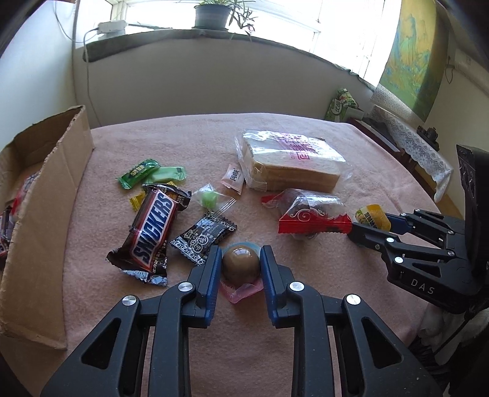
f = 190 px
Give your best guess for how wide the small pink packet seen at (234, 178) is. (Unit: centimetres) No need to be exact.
Just about 2 cm.
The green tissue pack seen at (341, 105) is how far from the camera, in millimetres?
Around 776 mm.
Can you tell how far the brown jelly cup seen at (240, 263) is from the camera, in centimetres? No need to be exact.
It's 11 cm away.
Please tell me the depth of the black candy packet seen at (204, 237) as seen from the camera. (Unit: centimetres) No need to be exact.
Maybe 13 cm.
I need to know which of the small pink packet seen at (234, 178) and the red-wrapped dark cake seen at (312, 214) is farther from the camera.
Farther: the small pink packet
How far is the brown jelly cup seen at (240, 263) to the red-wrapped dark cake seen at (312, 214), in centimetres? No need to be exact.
Around 6 cm.
